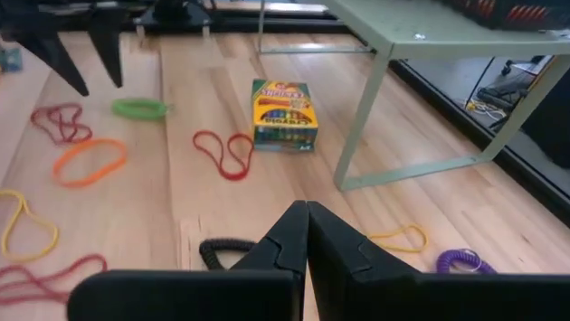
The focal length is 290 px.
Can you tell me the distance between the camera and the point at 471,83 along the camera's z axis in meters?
2.54

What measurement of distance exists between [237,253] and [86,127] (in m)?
0.22

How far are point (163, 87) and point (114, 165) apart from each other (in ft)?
0.49

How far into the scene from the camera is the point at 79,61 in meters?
0.41

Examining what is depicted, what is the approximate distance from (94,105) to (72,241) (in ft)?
0.61

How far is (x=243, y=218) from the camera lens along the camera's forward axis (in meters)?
0.26

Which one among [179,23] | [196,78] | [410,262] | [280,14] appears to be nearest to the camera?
[410,262]

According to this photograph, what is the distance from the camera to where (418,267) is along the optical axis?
0.25 m

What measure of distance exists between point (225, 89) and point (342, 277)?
1.246 ft

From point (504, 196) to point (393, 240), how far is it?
0.547ft

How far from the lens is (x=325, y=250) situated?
0.07 m

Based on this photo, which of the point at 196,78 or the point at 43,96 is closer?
the point at 43,96

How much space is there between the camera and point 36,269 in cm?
20.5

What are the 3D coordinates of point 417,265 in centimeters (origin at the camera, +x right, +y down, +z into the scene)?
(11.4, 9.1, 25.2)

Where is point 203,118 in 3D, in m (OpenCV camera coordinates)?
(-0.099, -0.050, 0.355)

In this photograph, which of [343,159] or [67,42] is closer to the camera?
[343,159]

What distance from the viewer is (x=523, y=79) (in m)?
2.65

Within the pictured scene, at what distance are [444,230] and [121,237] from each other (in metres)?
0.29

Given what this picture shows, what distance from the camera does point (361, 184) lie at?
0.31 meters

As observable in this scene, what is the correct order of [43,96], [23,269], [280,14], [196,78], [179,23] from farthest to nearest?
[280,14]
[179,23]
[196,78]
[43,96]
[23,269]

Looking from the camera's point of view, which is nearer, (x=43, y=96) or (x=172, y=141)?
(x=172, y=141)

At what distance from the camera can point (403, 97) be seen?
1.529 feet

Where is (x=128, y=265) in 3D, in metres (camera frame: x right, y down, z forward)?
(-0.118, 0.079, 0.216)
